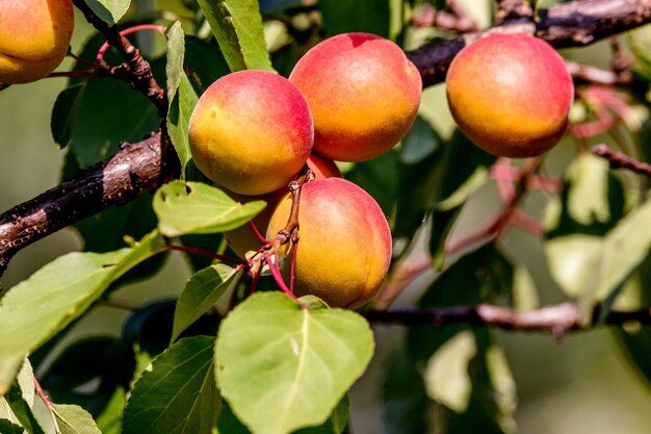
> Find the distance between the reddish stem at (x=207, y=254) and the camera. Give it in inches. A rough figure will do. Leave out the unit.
17
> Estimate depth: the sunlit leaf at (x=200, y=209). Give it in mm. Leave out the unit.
413
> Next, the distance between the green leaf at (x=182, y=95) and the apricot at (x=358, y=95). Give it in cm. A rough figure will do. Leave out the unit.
7
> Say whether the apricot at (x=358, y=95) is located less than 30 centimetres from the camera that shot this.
no
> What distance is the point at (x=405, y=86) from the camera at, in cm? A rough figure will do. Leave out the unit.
48
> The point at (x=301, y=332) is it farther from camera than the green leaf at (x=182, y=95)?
no
